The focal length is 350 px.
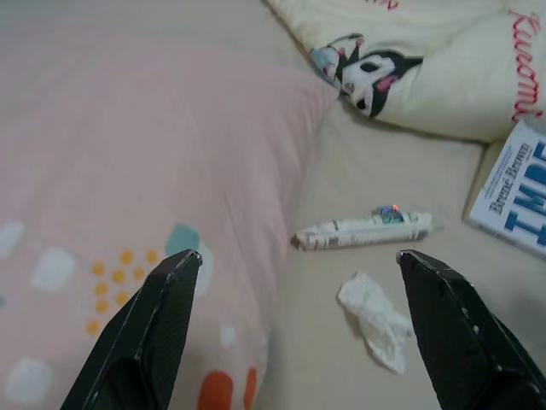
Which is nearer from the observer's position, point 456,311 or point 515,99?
point 456,311

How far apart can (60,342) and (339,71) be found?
41.2 cm

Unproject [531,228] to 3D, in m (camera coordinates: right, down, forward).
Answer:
(0.262, 0.024, 0.352)

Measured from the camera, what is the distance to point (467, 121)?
15.96 inches

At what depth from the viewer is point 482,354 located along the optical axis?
69 mm

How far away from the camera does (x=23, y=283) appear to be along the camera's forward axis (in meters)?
0.181

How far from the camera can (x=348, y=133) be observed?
1.413 ft

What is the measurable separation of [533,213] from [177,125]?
36.4cm

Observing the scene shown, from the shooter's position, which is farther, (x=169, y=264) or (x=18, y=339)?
(x=18, y=339)

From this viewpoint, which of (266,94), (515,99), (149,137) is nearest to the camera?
(149,137)

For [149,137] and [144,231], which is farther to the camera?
[149,137]

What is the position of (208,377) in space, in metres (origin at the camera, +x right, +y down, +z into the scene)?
(-0.038, 0.099, 0.197)

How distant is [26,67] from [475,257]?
1.427 feet

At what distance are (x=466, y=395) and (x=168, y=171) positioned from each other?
212 millimetres

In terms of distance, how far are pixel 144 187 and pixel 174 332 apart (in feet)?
0.524

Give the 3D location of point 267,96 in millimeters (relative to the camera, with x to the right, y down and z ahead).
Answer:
(-7, -104, 332)

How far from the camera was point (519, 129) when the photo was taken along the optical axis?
0.395 meters

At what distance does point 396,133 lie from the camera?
1.426ft

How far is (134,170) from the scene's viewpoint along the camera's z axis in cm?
23.3

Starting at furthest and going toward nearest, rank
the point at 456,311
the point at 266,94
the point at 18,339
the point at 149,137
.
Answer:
the point at 266,94, the point at 149,137, the point at 18,339, the point at 456,311

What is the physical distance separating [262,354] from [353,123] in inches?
12.18

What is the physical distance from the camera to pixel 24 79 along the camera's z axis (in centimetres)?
26.8

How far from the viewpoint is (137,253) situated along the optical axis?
0.675ft
